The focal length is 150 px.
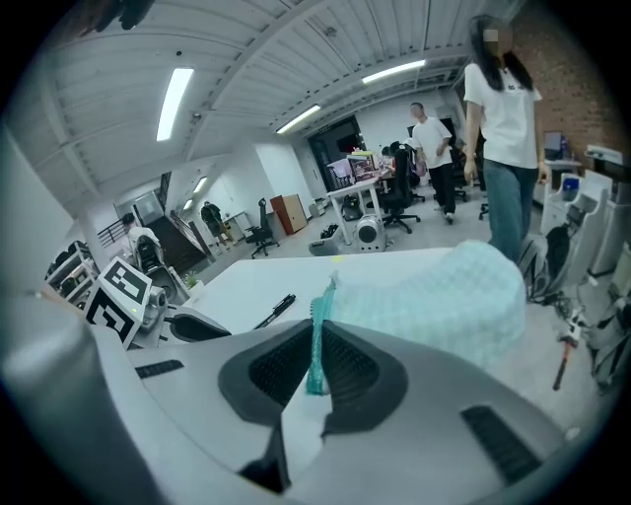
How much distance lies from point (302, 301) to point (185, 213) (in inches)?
275.34

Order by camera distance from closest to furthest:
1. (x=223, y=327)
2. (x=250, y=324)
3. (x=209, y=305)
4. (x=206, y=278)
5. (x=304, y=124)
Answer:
(x=223, y=327)
(x=250, y=324)
(x=209, y=305)
(x=206, y=278)
(x=304, y=124)

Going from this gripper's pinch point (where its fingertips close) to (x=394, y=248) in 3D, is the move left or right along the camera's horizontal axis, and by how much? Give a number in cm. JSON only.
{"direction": "right", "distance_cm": 86.3}

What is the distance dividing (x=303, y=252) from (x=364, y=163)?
1584 millimetres

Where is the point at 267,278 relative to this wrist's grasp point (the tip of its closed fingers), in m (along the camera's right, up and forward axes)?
(-0.119, -0.021, 0.257)

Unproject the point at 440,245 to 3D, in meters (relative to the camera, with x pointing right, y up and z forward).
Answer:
(1.264, 0.046, 1.284)

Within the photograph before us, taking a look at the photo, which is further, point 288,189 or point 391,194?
point 288,189

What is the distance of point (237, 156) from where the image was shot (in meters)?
3.267

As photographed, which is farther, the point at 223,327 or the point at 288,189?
the point at 288,189

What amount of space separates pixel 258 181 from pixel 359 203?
2485mm

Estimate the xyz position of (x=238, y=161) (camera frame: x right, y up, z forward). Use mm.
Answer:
(-2090, 2330, 3330)

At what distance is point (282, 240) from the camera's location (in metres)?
3.577

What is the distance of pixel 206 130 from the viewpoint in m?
2.087

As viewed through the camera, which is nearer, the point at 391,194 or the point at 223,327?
the point at 223,327

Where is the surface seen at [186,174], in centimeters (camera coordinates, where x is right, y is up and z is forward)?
(-388.3, 224.7, 331.1)

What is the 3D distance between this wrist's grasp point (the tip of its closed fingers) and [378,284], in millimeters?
141

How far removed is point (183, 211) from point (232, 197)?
2663mm

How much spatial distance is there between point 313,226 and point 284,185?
4.314 feet

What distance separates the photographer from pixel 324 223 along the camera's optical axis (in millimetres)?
3504

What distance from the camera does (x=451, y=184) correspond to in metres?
1.441

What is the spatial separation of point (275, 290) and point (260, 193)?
3837 mm

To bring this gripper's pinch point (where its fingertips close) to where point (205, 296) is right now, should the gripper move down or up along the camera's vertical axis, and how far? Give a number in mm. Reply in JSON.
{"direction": "down", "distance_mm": 96}

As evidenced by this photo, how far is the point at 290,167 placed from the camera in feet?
12.630

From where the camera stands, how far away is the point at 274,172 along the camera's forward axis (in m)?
3.408

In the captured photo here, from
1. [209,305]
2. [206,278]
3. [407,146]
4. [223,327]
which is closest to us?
[223,327]

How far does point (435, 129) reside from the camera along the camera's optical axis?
4.144 ft

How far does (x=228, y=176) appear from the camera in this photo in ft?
12.330
